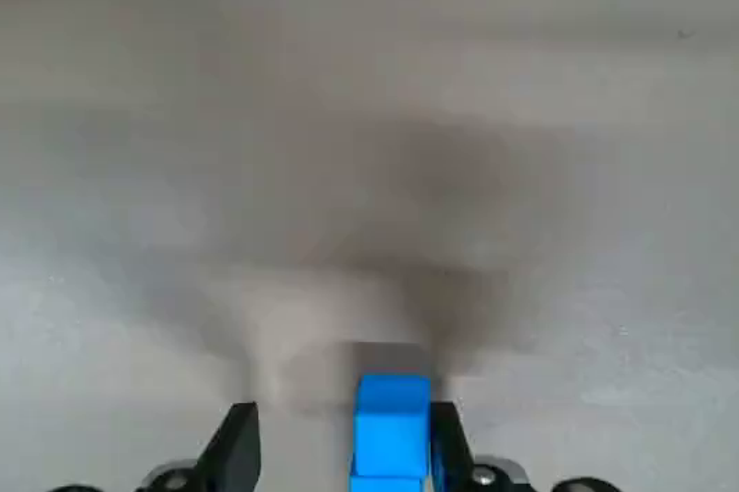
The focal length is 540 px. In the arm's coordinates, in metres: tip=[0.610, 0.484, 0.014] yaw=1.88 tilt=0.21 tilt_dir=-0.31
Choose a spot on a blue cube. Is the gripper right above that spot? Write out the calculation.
Blue cube: pixel (392, 432)
Where the gripper would land: (350, 410)
Offset right in the picture: about 0.014 m
Offset up in the picture: about 0.009 m, after correcting for the viewing angle (in raw pixels, the point is below the landing spot)
Picture right, in the arm's axes = (cos(yaw), sin(yaw)) = (cos(1.88), sin(1.88)) = (-0.304, 0.953)
Picture up, in the arm's axes = (-sin(yaw), cos(yaw)) = (-0.953, -0.304)
Move = offset right * picture right + offset up * picture up = 0.014 * (-0.304, 0.953) + 0.009 * (-0.953, -0.304) = (-0.013, 0.011) m
Target = tip + move = (0.610, 0.484) + (-0.013, 0.011) = (0.597, 0.495) m
Length of the move = sqrt((-0.013)^2 + 0.011^2) = 0.017 m
Lined up (within 0.02 m)? 0.017 < 0.02, so yes
